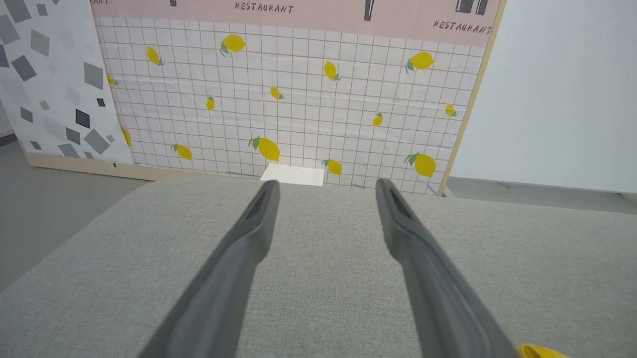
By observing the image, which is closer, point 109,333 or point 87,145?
point 109,333

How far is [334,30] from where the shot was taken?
2.419 ft

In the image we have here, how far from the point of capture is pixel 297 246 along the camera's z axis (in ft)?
0.932

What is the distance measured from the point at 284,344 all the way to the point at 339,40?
78.5cm

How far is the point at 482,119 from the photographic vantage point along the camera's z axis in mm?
993

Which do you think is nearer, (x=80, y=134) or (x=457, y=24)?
(x=457, y=24)

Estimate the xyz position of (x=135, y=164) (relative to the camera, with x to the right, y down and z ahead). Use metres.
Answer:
(-0.779, -0.024, 1.023)

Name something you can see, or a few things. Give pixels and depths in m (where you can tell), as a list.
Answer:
- garment (540, 352)
- lemon-print wall panel (298, 99): 0.838 m

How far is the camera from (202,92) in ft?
2.786

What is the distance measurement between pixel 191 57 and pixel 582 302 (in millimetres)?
1032

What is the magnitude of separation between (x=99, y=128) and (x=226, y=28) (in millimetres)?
687

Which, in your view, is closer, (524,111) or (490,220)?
(490,220)

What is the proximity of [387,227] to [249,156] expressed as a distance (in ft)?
3.024

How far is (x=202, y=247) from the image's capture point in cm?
27.8

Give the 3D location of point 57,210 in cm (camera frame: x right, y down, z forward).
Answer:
(-97.7, 15.2, 86.3)

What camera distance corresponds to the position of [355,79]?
2.617 feet

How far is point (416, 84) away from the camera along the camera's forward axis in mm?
793

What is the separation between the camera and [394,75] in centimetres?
78.5
